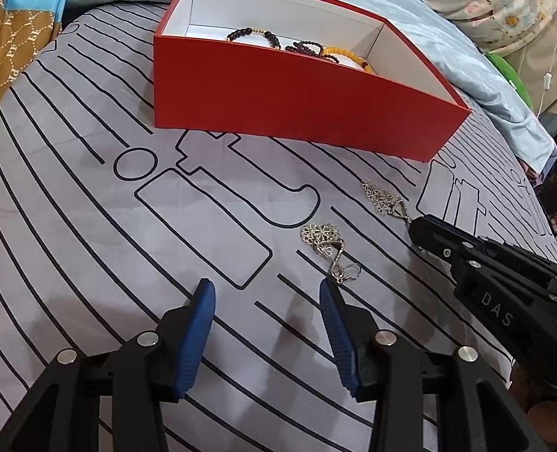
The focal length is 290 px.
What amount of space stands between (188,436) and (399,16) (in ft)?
2.232

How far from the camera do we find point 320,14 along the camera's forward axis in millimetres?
254

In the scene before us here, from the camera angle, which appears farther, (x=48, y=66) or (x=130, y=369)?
(x=48, y=66)

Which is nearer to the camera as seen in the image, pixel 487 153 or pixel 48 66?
pixel 48 66

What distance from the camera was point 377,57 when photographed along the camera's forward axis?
0.289 m

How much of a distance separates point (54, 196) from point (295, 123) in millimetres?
155

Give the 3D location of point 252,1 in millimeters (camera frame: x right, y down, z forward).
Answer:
(-25, -237, 234)

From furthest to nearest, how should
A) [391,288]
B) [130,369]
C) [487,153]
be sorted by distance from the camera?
1. [487,153]
2. [391,288]
3. [130,369]

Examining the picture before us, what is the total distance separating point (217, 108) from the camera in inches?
6.25

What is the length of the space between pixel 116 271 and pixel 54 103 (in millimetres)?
143

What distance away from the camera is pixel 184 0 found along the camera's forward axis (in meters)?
0.178

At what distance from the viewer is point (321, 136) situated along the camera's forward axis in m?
0.191

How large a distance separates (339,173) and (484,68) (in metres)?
0.762

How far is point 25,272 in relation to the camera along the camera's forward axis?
0.099 meters

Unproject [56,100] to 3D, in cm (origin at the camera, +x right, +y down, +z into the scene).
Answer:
(-16.3, -9.0, 14.8)

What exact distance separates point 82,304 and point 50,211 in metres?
0.055

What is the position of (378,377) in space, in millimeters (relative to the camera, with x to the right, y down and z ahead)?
(28, 43, 69)

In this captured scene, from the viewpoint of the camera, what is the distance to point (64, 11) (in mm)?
208

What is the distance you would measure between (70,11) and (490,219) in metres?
0.550

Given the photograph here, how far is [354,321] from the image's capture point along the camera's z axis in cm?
9.1

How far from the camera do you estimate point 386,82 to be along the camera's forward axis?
0.490 feet

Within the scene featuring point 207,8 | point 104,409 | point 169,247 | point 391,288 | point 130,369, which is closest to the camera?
point 130,369

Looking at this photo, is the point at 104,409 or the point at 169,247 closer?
the point at 104,409
